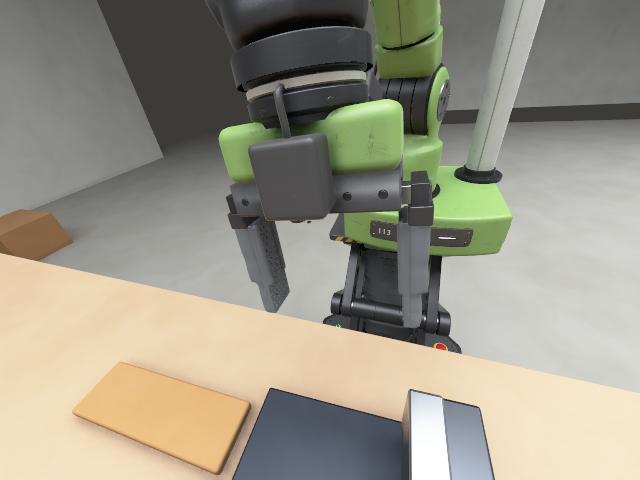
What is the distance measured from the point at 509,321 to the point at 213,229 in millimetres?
2198

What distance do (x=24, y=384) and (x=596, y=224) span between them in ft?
9.434

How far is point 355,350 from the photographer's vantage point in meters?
0.370

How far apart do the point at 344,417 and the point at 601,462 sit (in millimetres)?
252

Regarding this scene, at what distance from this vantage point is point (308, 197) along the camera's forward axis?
0.112 metres

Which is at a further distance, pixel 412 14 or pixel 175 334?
pixel 175 334

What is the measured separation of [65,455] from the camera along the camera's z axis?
0.293 m

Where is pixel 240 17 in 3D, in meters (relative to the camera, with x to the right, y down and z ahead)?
(-0.032, -0.090, 0.103)

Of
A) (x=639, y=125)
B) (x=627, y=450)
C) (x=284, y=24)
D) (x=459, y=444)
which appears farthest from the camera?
(x=639, y=125)

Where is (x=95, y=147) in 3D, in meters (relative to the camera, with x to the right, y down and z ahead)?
(-3.148, -1.297, 3.580)

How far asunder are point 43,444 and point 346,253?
1.614 meters

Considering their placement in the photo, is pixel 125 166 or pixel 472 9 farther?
pixel 472 9

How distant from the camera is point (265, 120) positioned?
12.1 cm

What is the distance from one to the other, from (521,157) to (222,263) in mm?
3570

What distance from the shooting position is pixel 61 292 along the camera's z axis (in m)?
0.532

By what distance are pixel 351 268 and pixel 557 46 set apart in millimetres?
7201

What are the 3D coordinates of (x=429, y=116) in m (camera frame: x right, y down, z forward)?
(0.171, -0.193, 0.399)

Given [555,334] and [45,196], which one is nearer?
[555,334]

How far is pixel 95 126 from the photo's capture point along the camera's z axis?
355.3 centimetres

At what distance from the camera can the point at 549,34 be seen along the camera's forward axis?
480.5cm

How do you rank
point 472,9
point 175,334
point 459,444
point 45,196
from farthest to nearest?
point 472,9, point 45,196, point 175,334, point 459,444

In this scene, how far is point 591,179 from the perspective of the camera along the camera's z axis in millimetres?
2451

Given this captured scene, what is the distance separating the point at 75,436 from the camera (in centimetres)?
30.9
